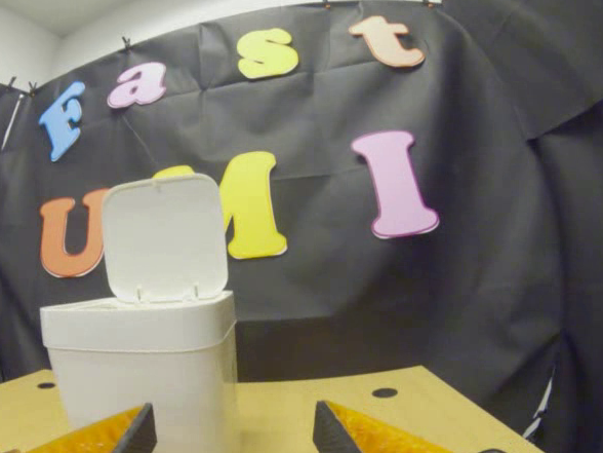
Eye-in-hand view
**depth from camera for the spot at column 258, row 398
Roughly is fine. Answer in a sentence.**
The z-distance from the camera to the spot at column 258, row 398 is 64 centimeters.

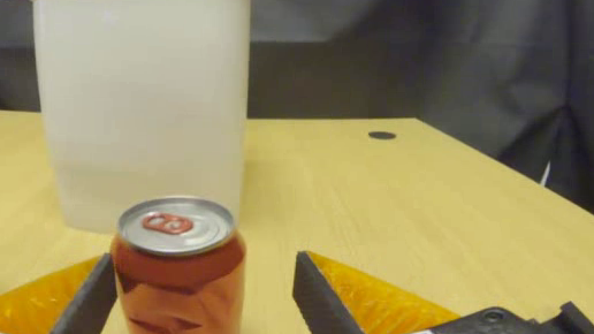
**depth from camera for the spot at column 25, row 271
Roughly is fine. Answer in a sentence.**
The z-distance from the camera to the spot at column 25, row 271 is 24 centimeters.

